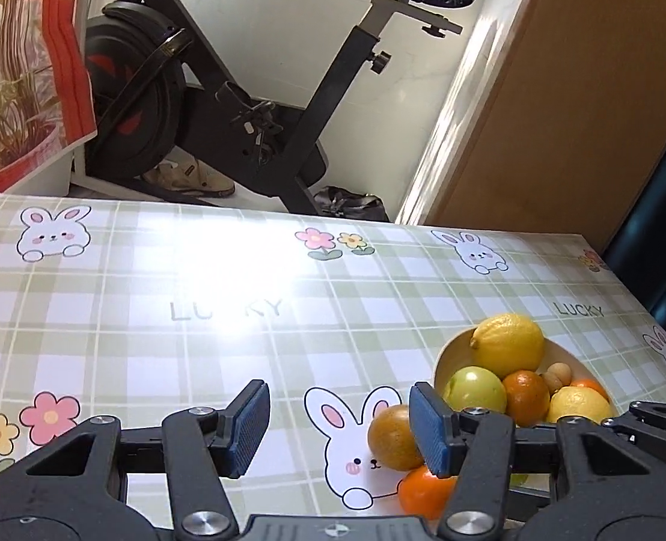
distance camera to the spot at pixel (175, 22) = 89.6 centimeters
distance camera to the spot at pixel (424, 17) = 80.9 centimeters
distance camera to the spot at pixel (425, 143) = 124.2 centimeters
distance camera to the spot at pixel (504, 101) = 59.5 centimeters
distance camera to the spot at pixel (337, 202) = 128.5 centimeters
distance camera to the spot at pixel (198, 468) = 7.6 centimeters
